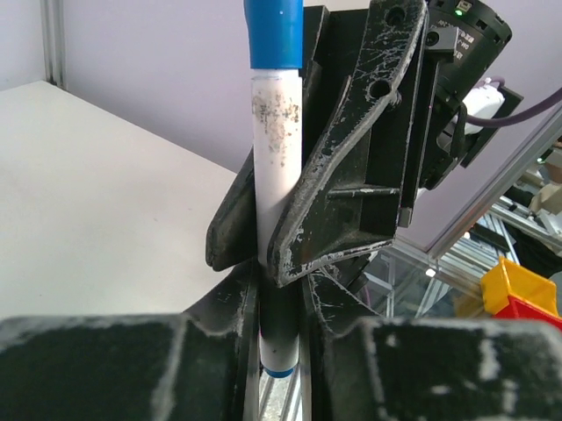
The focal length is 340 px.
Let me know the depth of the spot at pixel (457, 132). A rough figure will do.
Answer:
0.27 m
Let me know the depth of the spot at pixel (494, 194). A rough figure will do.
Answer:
0.68 m
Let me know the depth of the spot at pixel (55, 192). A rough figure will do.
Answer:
0.57 m
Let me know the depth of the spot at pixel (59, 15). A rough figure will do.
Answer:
0.75 m
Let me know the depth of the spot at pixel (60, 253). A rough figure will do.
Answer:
0.49 m
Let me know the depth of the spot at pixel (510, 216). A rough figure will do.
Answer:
1.12 m
